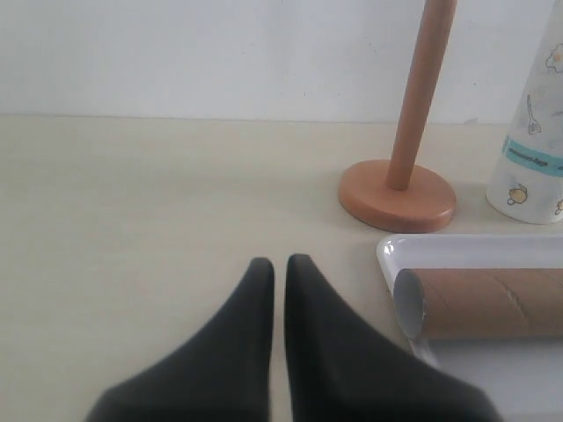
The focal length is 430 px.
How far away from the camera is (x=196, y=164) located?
556 mm

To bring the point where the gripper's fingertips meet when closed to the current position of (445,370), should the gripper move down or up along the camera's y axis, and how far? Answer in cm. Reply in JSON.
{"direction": "down", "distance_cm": 9.5}

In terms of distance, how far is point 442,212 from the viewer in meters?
0.454

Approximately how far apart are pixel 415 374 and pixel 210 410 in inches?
1.18

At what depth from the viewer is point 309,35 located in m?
0.615

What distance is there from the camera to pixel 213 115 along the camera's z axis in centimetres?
67.5

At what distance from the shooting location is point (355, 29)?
0.613 m

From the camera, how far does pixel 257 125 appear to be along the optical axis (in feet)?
2.208

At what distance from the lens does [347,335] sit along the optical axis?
3.00 inches

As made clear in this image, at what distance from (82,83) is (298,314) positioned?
25.42 inches

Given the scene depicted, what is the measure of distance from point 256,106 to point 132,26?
20.4cm

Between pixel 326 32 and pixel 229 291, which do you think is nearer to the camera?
pixel 229 291

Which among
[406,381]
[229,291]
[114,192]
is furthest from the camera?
[114,192]

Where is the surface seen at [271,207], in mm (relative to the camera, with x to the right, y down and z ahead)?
(-9, 17, 481)

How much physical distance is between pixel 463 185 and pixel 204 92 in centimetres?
38.6

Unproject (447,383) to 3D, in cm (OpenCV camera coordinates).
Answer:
(2.3, 2.6, 6.0)

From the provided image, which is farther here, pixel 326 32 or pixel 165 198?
pixel 326 32

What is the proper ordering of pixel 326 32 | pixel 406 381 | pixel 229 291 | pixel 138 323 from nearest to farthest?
pixel 406 381
pixel 138 323
pixel 229 291
pixel 326 32

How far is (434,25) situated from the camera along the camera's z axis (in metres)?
0.384

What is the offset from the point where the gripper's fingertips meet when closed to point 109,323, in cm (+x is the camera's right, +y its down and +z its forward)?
(-13.2, 7.0, 21.5)

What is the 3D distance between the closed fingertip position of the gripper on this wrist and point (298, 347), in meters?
0.027

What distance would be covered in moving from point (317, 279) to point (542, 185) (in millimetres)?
439

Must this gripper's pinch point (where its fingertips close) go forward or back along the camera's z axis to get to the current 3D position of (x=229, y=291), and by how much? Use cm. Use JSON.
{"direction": "forward", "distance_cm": 24.8}

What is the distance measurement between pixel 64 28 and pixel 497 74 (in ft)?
2.047

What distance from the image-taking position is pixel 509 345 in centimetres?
33.0

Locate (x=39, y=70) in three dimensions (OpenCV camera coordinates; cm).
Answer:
(-34.4, -17.3, 62.5)
